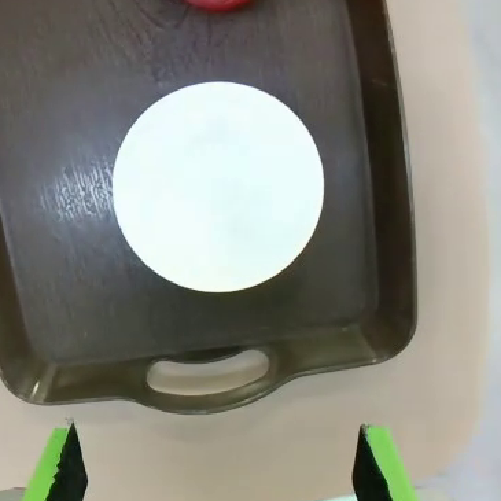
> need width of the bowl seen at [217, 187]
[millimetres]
112 mm.
